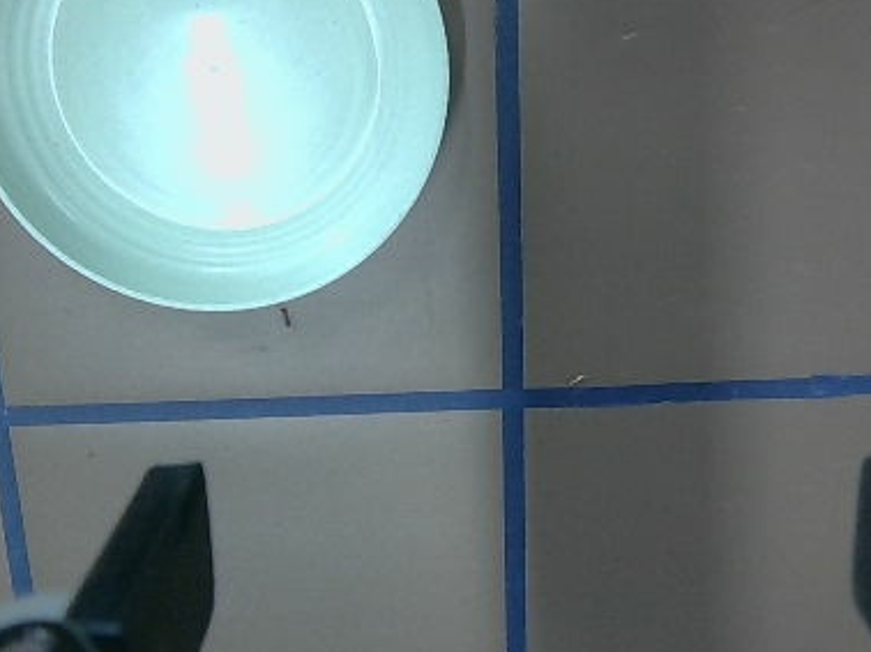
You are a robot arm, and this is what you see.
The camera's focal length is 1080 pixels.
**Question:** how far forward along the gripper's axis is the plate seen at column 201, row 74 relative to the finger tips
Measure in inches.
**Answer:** 11.8 in

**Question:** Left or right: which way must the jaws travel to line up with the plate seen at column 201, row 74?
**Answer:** left

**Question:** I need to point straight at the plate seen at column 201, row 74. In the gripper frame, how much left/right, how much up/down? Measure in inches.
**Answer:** left by 4.8 in; up by 1.5 in

